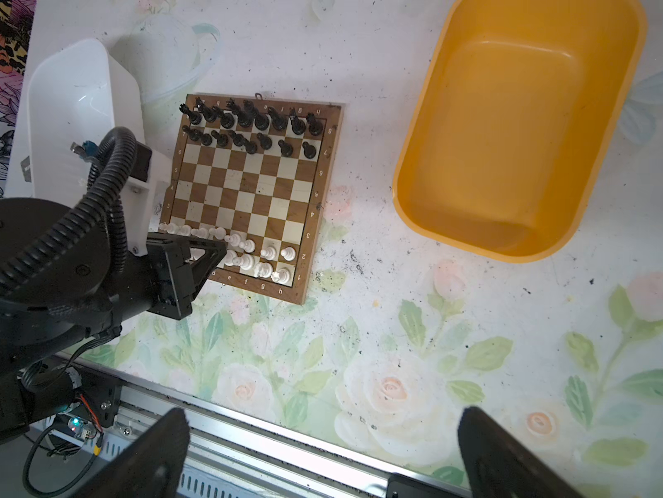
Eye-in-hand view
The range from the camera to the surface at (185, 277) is twenty-five centimetres.
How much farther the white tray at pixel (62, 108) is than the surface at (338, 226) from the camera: eleven centimetres.
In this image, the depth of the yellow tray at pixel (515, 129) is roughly thirty-two centimetres.
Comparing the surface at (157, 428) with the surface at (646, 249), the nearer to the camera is the surface at (157, 428).
